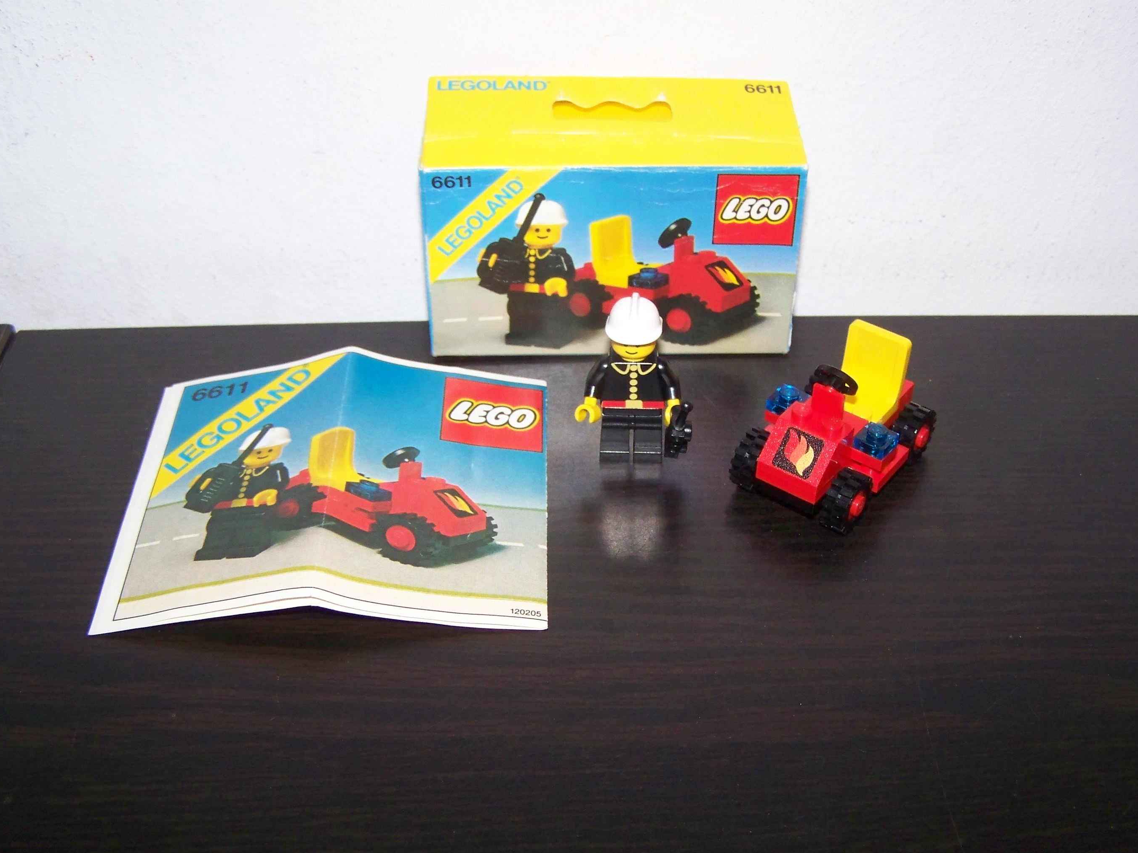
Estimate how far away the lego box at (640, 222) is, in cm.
38.5
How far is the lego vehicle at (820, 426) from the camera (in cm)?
34.4
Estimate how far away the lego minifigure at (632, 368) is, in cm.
34.4
